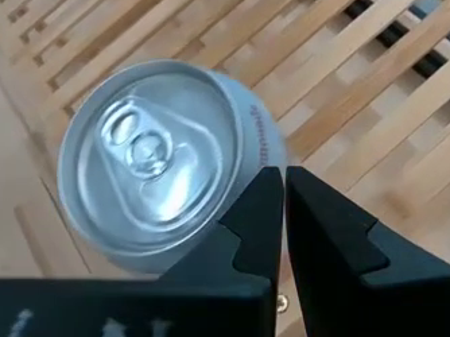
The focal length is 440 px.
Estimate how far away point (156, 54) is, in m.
0.282
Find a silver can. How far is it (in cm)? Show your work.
Position in the image: (174, 138)
Edge pixels: (74, 227), (241, 86)
Apparent span = √((241 - 74)² + (227 - 86)²) = 219 px
Actual span ≈ 5.9 cm
Distance = focal length × actual span / apparent span = 440 × 5.9 / 219 = 11.9 cm
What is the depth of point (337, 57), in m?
0.246
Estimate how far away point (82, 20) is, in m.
0.313
